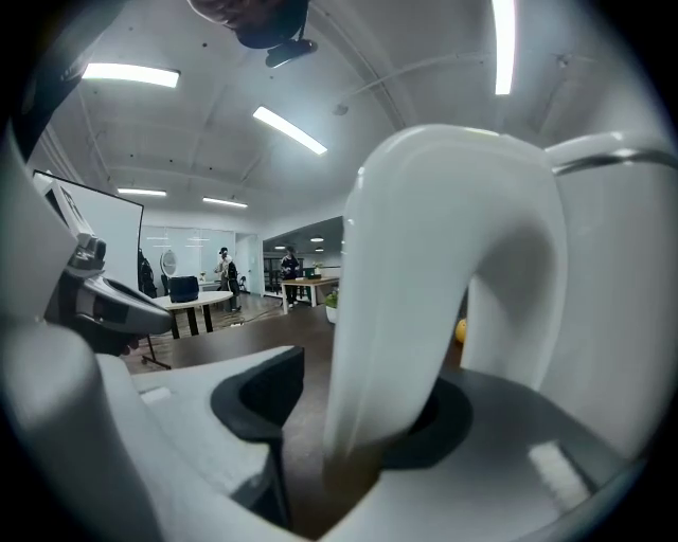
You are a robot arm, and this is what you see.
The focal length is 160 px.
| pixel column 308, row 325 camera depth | 0.64 metres |
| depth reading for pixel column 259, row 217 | 5.23 metres |
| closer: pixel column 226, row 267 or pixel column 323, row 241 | Pixel column 226, row 267 |
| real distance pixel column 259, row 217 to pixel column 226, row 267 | 2.35 metres |
